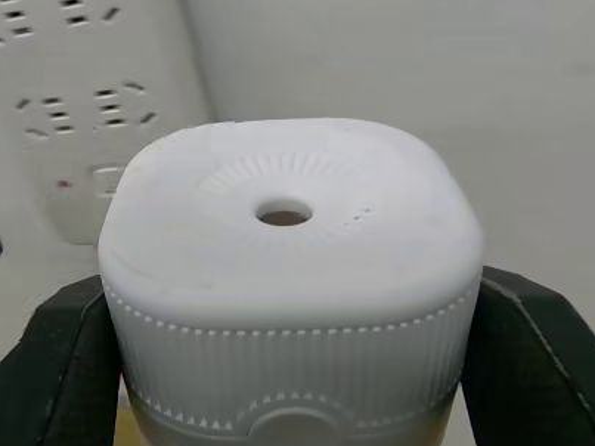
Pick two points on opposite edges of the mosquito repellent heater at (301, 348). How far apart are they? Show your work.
True span ≈ 4.8 cm
Edge pixels: (121, 348), (464, 348)
Apparent span = 464 − 121 = 343 px
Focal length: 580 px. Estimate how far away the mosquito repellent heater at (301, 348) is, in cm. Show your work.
Distance from the camera = focal length × true span ÷ apparent span = 580 × 4.8 ÷ 343 = 8.1 cm
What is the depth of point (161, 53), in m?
0.22
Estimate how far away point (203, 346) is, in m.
0.07
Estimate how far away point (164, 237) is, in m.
0.08
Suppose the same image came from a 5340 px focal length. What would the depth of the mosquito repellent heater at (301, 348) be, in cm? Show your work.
Distance from the camera = focal length × true span ÷ apparent span = 5340 × 4.8 ÷ 343 = 74.7 cm
